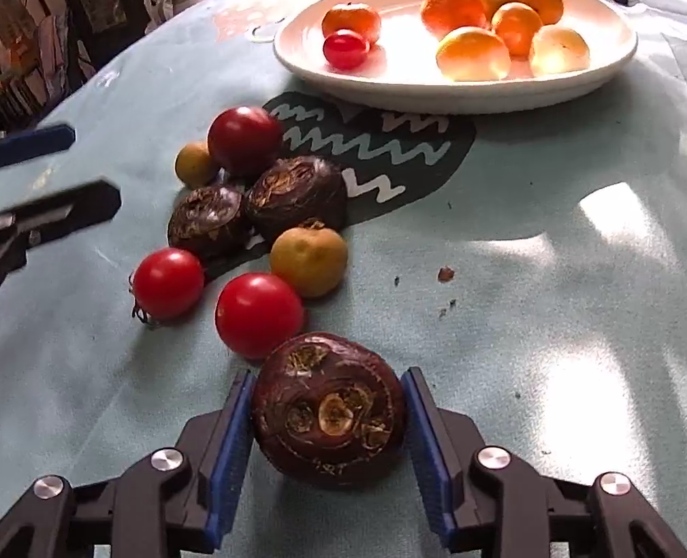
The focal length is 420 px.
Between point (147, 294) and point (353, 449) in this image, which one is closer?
point (353, 449)

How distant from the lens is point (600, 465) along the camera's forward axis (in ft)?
0.312

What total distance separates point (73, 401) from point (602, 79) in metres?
0.300

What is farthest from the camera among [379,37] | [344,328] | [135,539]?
[379,37]

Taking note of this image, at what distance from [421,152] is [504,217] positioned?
60 mm

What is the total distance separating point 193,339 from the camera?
16.1 cm

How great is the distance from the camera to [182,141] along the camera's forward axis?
0.874 feet

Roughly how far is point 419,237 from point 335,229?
35 mm

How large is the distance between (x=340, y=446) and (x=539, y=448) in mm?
59

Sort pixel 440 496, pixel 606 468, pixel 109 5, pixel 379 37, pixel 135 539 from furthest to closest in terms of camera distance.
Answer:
pixel 109 5, pixel 379 37, pixel 606 468, pixel 440 496, pixel 135 539

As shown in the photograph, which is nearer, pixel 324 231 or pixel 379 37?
pixel 324 231

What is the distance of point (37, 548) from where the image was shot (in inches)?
1.74

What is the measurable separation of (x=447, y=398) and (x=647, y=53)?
0.302 m

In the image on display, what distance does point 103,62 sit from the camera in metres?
1.534

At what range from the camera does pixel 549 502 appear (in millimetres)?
65

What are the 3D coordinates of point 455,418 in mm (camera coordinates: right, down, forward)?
(27, 33, 95)

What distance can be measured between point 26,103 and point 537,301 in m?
3.508

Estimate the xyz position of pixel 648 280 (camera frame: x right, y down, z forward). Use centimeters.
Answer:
(11.3, 0.1, 12.5)

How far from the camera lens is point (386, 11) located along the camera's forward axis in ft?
1.038

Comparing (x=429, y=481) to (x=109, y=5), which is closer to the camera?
(x=429, y=481)

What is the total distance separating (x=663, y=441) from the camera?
0.091 m

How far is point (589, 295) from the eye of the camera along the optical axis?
0.131m

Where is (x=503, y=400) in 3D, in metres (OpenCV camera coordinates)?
(0.050, 0.038, 0.120)
